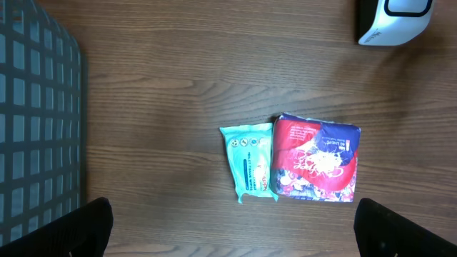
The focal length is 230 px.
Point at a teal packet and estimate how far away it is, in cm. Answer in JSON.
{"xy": [248, 138], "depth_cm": 37.7}
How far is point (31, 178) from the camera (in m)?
0.24
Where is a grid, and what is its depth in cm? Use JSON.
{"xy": [40, 54], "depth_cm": 25.8}
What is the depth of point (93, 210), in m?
0.08
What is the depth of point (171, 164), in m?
0.40
